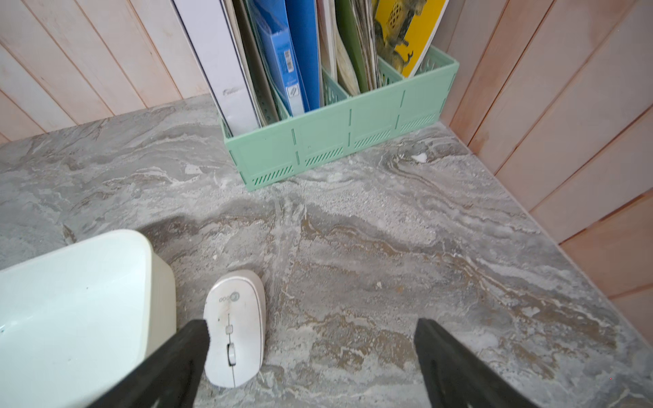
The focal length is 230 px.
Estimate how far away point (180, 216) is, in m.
0.328
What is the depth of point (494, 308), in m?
0.227
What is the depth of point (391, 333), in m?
0.225
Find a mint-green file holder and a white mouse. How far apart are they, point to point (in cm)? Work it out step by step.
Mint-green file holder: pixel (302, 142), depth ≈ 30.7 cm
White mouse: pixel (234, 308), depth ≈ 22.4 cm
Gap in the image plane ≈ 18.3 cm
Depth gap = 30.7 - 22.4 = 8.3 cm
Distance = sqrt(gap in the image plane^2 + depth gap^2) = sqrt(18.3^2 + 8.3^2) = 20.1 cm
